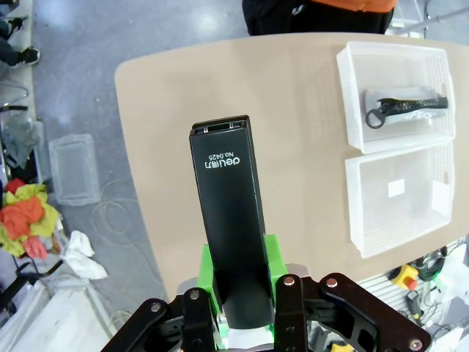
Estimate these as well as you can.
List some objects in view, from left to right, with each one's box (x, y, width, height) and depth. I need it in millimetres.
orange cloth: [0, 196, 45, 44]; 1127 mm
yellow cloth: [0, 184, 59, 73]; 1227 mm
clear plastic bin: [49, 134, 51, 72]; 1339 mm
white cloth: [61, 230, 47, 49]; 1394 mm
white plastic basket: [337, 42, 119, 112]; 489 mm
white plastic basket: [345, 142, 109, 116]; 560 mm
black cable: [415, 246, 33, 36]; 764 mm

